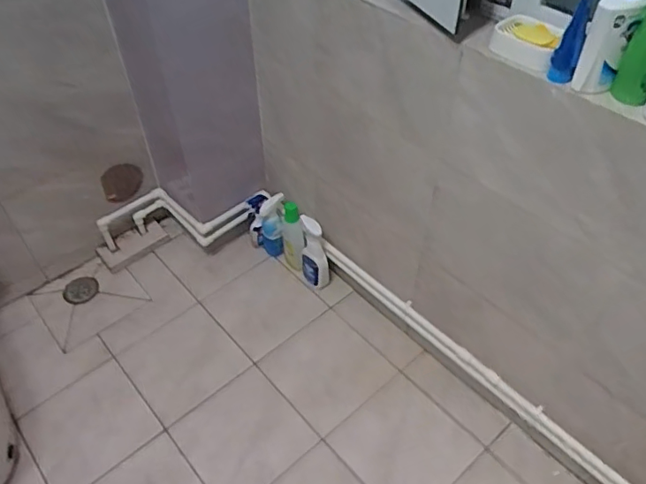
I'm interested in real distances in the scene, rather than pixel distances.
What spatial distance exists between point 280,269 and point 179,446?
632 mm

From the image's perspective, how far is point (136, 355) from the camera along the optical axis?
1586 mm

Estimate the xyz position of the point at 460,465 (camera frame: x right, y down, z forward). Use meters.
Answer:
(0.345, 0.561, 1.355)

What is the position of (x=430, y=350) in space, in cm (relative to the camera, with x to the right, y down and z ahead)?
(29.7, 29.8, 149.4)

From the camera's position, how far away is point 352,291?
5.656 ft

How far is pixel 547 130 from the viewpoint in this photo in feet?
3.21

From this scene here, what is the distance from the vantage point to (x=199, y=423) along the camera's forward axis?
1444 millimetres

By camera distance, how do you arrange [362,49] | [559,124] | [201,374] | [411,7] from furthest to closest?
[201,374], [362,49], [411,7], [559,124]

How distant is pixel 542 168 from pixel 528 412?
0.61 m

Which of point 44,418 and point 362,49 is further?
point 44,418

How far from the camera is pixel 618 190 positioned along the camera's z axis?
0.92 m

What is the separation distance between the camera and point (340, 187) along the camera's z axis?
1.57 m

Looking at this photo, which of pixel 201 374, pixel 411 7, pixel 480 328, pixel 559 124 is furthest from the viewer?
pixel 201 374

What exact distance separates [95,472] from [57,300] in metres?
0.59

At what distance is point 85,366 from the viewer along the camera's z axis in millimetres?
1549

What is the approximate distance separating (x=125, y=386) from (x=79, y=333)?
0.24 m

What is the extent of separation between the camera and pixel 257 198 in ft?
5.90

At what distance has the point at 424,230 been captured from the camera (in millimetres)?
1388

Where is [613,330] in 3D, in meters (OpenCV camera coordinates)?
(0.582, 0.178, 1.093)

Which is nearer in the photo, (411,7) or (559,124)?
(559,124)

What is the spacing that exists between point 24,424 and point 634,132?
1.54m

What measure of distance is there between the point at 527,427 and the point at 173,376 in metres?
0.95

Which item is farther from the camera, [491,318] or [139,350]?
[139,350]
